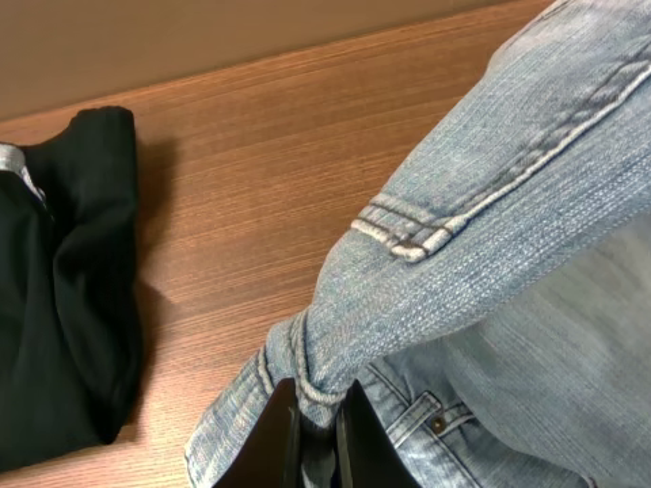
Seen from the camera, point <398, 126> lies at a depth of 36.9 cm.
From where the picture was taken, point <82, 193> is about 33.7 cm away.
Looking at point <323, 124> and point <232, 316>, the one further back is point <323, 124>.
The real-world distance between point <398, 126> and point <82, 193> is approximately 25.7 cm.
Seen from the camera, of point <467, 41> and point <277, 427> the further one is point <467, 41>.
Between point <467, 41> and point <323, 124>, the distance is 15.2 cm.
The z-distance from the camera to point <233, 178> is 37.0 cm.
